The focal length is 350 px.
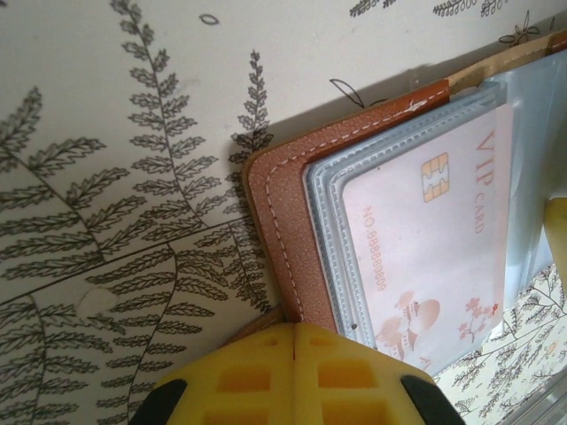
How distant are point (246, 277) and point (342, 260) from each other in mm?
24

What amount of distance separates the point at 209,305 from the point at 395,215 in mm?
51

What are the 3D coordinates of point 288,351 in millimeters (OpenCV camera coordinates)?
(0, 30, 74)

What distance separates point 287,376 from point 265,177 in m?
0.04

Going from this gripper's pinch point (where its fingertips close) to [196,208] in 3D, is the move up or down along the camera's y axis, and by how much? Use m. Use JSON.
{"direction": "up", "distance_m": 0.035}

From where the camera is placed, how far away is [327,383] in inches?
2.77

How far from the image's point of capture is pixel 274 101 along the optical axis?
0.235 ft

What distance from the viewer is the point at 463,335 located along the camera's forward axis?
4.91 inches

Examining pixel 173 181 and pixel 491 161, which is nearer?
pixel 173 181

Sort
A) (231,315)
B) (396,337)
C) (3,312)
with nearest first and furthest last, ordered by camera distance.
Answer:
(3,312) < (231,315) < (396,337)

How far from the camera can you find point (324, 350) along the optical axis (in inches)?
2.90

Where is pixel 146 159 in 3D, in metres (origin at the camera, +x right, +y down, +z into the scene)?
(-0.026, -0.010, 0.063)

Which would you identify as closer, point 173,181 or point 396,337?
point 173,181

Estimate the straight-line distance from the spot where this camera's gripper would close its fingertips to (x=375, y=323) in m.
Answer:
0.02

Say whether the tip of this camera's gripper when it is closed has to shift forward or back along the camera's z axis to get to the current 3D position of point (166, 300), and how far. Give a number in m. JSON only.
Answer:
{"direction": "back", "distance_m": 0.019}

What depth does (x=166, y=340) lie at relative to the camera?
3.08 inches

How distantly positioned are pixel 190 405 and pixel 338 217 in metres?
0.05

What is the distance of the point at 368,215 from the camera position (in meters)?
0.08

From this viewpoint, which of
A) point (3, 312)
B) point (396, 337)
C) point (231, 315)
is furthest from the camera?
point (396, 337)

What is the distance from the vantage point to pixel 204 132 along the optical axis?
0.07 meters

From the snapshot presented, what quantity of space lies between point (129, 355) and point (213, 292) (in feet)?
0.07

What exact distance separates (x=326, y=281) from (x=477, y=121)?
2.27 inches

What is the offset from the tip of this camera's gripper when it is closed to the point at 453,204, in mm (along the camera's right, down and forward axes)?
(45, -37, 2)

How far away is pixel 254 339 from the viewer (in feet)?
0.26

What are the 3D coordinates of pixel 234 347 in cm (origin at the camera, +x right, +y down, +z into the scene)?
(-1.2, 3.0, 7.6)

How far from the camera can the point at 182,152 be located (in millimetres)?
66
